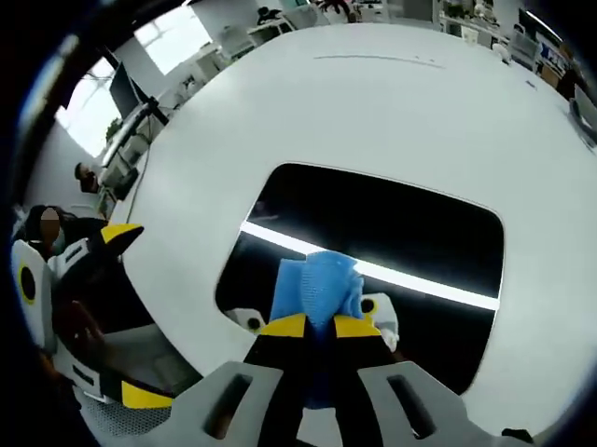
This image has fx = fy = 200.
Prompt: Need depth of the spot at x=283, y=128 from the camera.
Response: 9.2 inches

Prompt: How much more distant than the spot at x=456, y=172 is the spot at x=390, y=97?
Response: 2.5 inches

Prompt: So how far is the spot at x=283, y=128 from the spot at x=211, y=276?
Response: 7.8 inches

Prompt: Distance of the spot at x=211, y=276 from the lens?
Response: 6.9 inches

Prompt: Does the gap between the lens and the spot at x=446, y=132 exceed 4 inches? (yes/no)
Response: yes

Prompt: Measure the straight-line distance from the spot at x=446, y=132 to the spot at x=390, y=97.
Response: 3.7 inches

